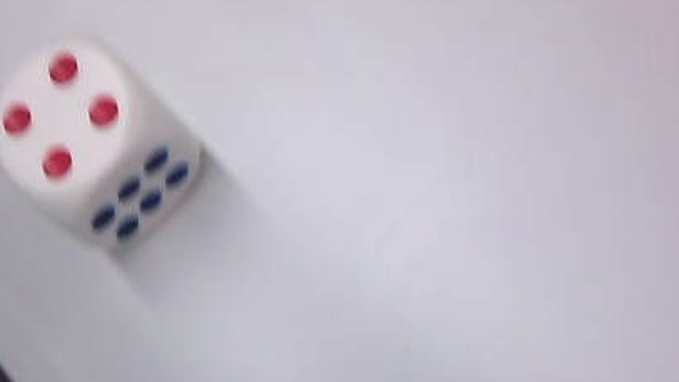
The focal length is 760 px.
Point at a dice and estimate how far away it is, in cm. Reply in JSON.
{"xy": [90, 139], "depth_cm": 36.6}
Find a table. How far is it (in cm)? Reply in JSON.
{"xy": [467, 191], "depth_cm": 40.1}
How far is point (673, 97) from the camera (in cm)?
38.2
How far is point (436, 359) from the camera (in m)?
0.386
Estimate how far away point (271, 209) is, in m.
0.429
